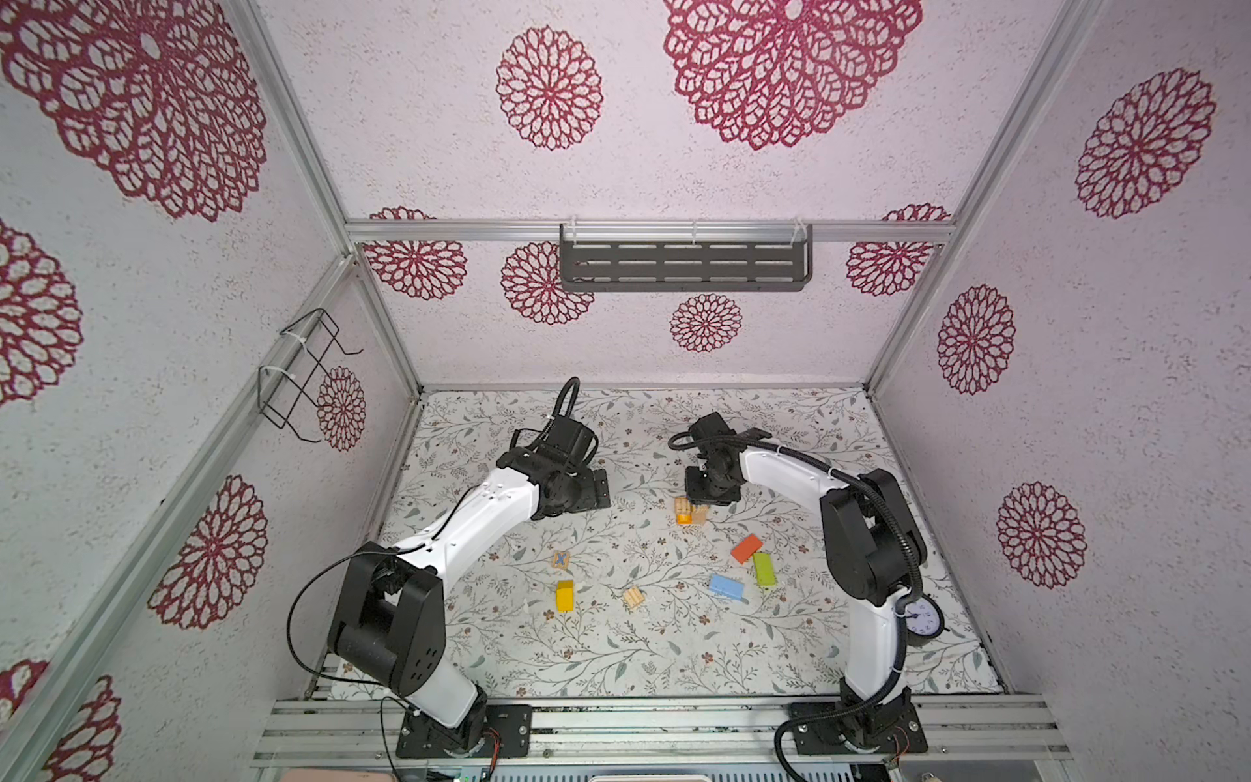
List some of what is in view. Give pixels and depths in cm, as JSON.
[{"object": "yellow wood block", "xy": [565, 591], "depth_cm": 88.4}, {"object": "blue wood block", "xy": [719, 584], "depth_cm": 90.2}]
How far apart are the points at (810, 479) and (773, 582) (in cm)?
37.9
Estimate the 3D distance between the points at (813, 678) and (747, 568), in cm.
20.8
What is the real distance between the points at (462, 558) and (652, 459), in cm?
64.6
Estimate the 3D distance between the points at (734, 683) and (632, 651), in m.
0.18
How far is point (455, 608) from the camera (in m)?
0.89
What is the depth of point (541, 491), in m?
0.61
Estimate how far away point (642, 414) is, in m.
1.19
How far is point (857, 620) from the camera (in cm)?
60.5
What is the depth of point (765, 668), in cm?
81.9
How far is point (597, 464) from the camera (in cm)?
109.0
